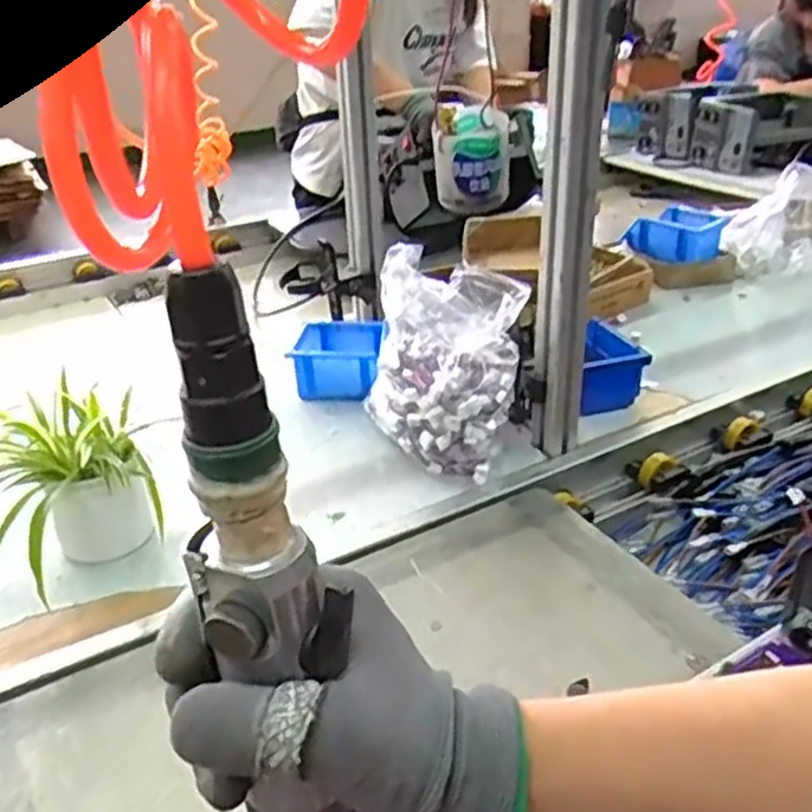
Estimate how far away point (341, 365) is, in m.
1.042
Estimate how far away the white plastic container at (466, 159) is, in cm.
68.5
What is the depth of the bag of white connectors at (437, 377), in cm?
90.3
